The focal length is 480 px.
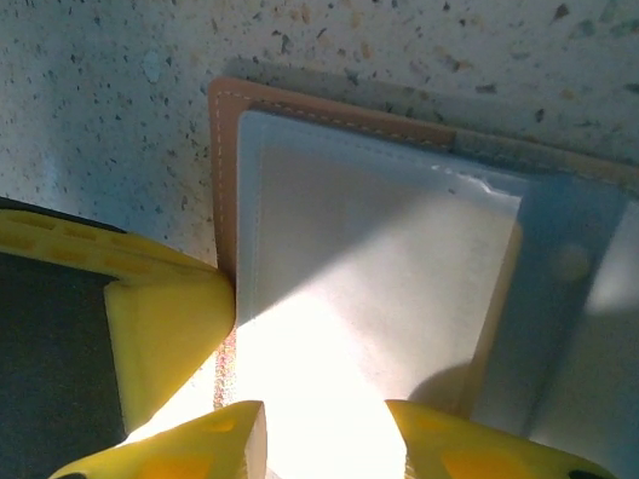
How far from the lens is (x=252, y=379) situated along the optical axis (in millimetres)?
122

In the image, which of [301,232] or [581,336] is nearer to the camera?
[581,336]

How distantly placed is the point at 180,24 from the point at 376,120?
0.058m

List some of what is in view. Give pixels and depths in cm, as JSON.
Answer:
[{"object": "pale pocket", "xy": [375, 267], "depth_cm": 8.6}]

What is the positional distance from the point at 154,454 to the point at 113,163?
107mm

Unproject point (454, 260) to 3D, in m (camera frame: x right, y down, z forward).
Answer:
(0.022, 0.003, 0.076)

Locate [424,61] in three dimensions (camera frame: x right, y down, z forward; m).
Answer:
(0.018, -0.030, 0.081)

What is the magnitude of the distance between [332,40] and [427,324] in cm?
5.6

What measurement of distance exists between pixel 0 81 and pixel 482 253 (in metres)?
0.195

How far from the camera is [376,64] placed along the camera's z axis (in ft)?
0.282

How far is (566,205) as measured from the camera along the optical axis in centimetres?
7.0

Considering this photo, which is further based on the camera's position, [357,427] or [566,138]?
[357,427]

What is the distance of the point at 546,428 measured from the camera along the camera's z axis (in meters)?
0.082

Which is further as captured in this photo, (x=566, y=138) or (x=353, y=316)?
(x=353, y=316)

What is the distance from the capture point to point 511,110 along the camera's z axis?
75 mm

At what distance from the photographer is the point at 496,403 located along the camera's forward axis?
0.083 metres

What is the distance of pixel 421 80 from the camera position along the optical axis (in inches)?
3.23

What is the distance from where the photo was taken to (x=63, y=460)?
0.095 metres
